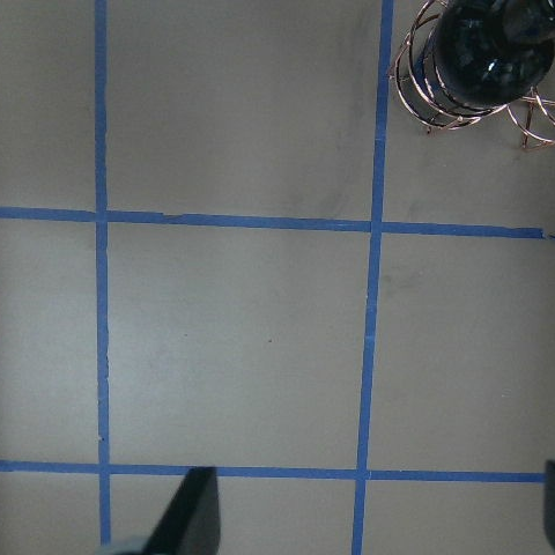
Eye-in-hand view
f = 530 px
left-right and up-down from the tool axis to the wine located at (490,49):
72 millimeters right / 171 millimeters up
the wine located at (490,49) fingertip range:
238 millimeters
